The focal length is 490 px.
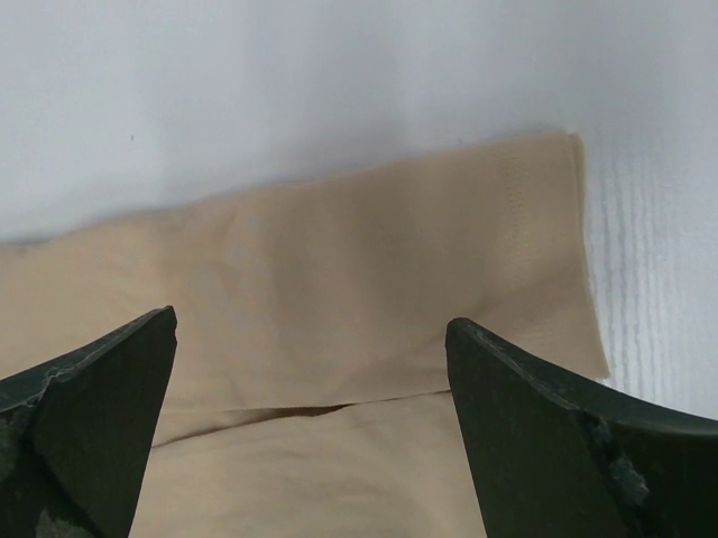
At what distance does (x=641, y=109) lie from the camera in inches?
7.54

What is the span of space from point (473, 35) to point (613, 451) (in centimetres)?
17.9

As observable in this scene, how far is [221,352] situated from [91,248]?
0.09m

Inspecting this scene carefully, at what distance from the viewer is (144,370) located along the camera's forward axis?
4.70 inches

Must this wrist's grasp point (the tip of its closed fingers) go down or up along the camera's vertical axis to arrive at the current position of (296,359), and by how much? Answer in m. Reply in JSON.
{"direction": "down", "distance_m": 0.026}

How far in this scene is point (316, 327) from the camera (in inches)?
8.92

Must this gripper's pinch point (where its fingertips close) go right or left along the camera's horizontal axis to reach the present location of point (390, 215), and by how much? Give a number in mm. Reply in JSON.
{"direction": "right", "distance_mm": 29}

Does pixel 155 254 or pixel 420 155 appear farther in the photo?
pixel 155 254

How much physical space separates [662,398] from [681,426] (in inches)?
6.01

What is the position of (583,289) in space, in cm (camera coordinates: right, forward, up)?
(8.9, 20.0, -0.8)

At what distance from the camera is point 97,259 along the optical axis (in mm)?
250

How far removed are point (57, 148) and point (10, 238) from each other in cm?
6.3

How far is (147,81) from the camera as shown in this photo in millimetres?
235

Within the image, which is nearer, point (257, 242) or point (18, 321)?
point (257, 242)

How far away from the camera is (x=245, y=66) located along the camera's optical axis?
223 mm

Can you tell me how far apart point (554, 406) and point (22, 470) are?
8.6 centimetres

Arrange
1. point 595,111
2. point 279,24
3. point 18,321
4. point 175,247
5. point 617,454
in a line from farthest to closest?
point 18,321, point 175,247, point 279,24, point 595,111, point 617,454

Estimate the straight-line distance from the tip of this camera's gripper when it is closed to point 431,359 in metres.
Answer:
0.08

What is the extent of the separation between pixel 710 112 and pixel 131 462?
22.3 cm

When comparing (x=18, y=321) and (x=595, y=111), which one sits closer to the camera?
(x=595, y=111)

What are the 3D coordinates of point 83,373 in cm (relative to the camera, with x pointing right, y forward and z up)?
(-5.3, 8.9, -2.0)

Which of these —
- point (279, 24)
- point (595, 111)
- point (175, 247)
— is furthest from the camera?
point (175, 247)

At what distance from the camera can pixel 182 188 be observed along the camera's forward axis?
9.31 inches

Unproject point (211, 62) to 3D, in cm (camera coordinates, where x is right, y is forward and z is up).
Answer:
(-7.1, 22.7, 9.9)

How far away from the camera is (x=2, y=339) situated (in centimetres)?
27.1

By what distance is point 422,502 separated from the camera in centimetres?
22.1

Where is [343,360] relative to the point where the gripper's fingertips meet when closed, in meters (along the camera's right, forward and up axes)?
(0.008, 0.077, -0.025)
